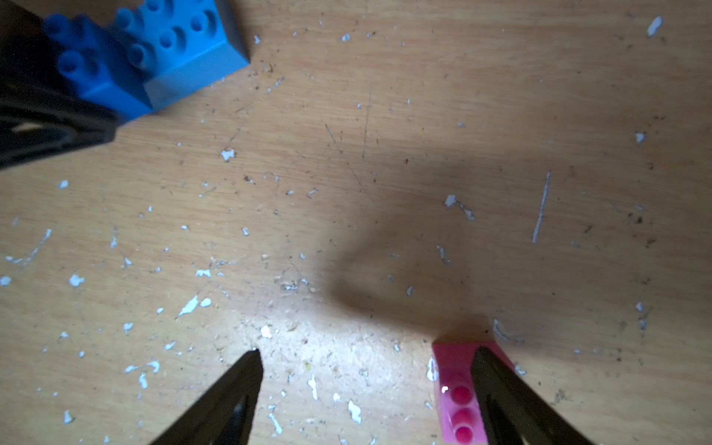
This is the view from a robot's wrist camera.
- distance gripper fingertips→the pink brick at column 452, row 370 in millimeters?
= 41
